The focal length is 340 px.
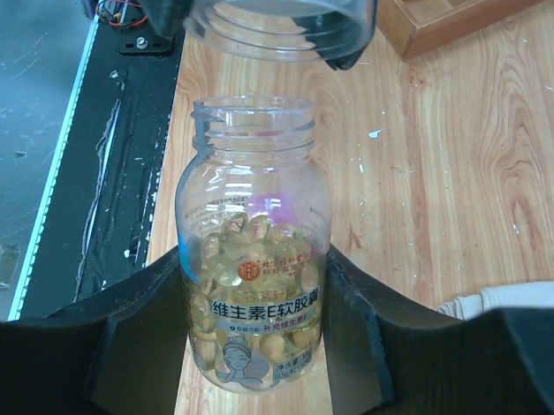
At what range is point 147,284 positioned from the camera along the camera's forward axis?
95mm

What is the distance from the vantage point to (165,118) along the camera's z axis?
0.387 m

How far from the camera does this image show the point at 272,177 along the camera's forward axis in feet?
0.292

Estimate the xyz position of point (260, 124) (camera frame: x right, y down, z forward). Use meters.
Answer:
(-0.004, -0.021, 0.085)

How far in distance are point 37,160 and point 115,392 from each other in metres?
0.401

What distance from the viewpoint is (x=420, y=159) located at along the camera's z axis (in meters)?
0.349

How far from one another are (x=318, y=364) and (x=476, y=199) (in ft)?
0.706

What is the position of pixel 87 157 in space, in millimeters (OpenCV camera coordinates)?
(-210, -56, 377)

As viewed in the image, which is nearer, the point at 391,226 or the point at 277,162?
the point at 277,162

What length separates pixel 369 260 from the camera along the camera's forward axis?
0.322 meters

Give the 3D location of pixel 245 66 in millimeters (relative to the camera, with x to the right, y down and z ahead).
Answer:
(-38, -166, 402)

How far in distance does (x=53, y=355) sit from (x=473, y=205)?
14.12 inches

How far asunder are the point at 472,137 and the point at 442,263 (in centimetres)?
13.8

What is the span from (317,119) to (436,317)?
1.064ft

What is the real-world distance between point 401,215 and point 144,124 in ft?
0.964

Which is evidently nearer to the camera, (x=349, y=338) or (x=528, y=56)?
(x=349, y=338)

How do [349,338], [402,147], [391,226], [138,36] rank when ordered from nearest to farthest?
[349,338], [391,226], [402,147], [138,36]

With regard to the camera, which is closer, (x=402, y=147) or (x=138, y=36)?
(x=402, y=147)

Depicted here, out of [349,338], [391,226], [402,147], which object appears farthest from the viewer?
[402,147]

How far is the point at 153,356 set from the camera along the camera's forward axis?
0.091m

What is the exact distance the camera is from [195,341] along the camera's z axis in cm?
11.4

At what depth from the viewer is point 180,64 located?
410 millimetres

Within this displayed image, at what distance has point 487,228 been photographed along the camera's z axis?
32.3 centimetres
